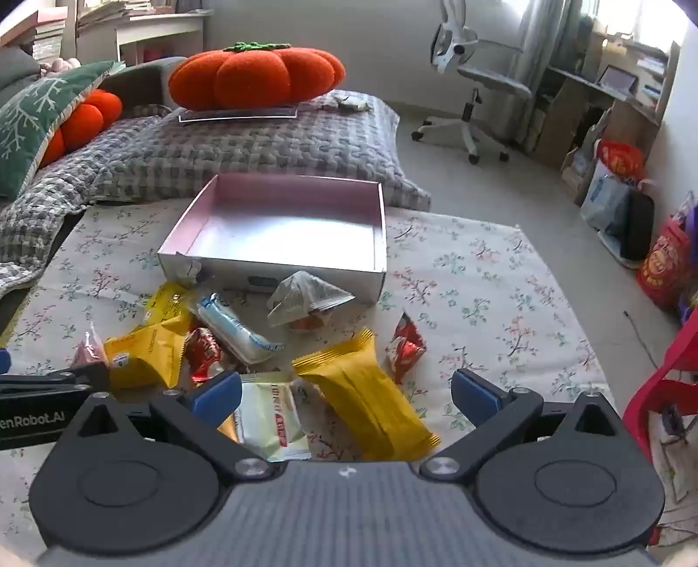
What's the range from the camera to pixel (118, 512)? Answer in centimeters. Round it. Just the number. 4
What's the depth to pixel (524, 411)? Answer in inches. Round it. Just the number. 3
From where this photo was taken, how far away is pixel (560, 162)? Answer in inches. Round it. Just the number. 69
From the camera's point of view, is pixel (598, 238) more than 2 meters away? No.
